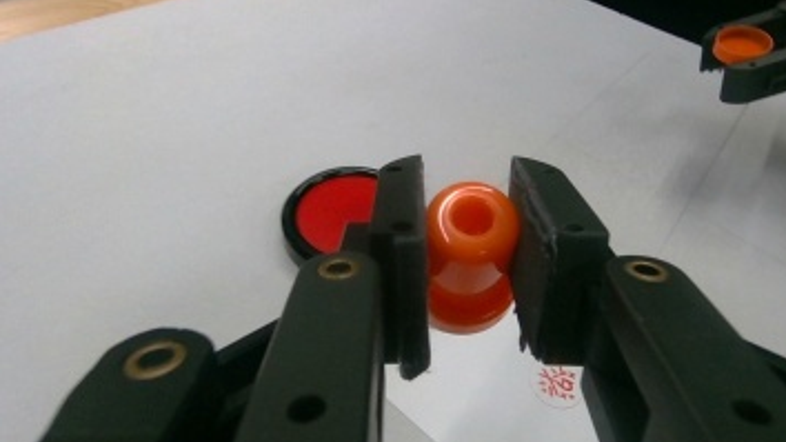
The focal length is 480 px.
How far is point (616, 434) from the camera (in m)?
0.071
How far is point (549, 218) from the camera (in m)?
0.084
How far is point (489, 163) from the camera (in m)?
0.290
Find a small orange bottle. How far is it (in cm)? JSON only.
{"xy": [469, 214], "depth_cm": 10.2}
